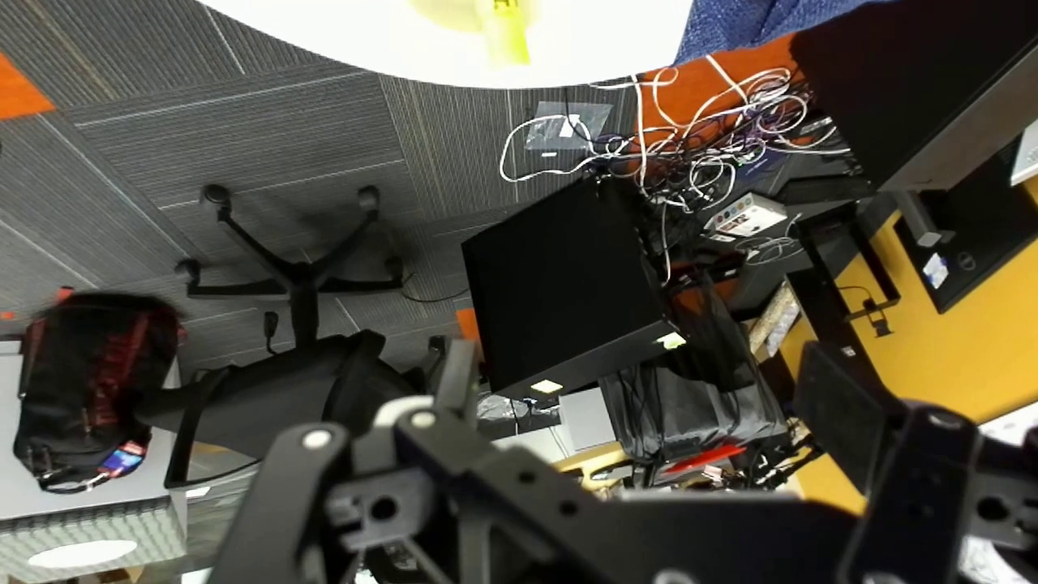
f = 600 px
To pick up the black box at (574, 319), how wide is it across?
536 millimetres
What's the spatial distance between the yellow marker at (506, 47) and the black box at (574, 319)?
1408 millimetres
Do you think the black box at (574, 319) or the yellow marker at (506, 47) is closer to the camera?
the yellow marker
